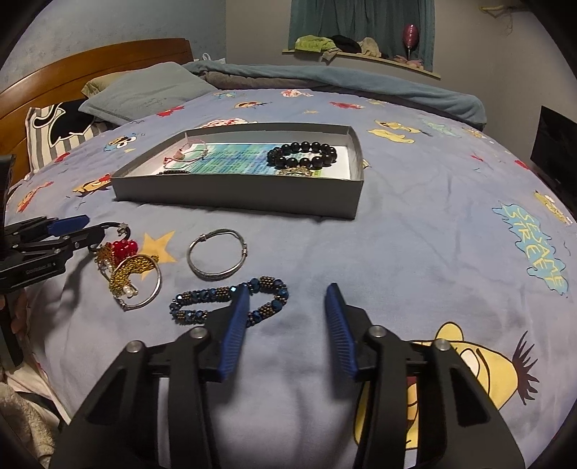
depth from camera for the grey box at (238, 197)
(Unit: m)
0.187
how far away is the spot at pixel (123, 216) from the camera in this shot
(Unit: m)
0.196
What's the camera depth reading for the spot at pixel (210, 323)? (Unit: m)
0.086
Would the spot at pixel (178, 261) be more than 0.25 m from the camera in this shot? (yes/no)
No.
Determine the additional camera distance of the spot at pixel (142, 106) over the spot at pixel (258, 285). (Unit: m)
0.490
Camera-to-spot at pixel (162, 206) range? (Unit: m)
0.205
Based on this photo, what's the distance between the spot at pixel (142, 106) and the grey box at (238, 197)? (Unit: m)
0.825
